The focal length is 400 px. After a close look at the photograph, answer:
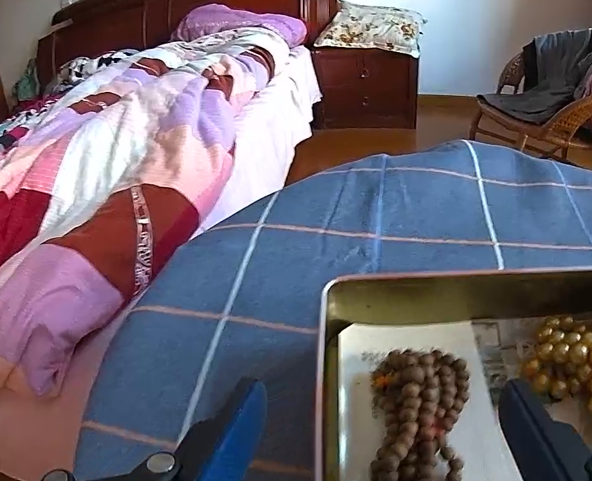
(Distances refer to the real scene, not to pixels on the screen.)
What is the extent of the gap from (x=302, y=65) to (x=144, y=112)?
1.12m

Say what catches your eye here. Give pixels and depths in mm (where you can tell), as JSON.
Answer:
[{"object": "brown bead string", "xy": [421, 435]}, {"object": "metal tin", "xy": [481, 282], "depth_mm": 193}, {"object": "patchwork quilt", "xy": [75, 197], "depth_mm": 612}]

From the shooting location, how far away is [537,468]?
6.7 cm

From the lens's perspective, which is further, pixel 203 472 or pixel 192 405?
pixel 192 405

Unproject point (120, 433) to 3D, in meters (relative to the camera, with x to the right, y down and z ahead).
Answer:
(-0.101, 0.099, 0.182)

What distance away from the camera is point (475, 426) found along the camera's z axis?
6.44 inches

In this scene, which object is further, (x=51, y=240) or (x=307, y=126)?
(x=307, y=126)

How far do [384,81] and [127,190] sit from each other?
1.63 metres

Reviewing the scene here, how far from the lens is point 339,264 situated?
0.27m

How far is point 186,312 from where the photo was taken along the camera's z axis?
248mm

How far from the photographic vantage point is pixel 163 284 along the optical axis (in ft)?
0.89

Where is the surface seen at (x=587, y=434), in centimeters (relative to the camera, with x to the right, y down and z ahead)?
(14.3, 9.8, 14.2)

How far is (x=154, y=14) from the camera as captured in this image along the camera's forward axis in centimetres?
192.9

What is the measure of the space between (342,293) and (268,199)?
0.15 m

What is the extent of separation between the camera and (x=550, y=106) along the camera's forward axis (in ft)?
3.23

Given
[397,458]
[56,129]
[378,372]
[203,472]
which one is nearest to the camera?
[203,472]

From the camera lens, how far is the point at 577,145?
87.6 centimetres

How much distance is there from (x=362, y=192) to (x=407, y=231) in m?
0.06
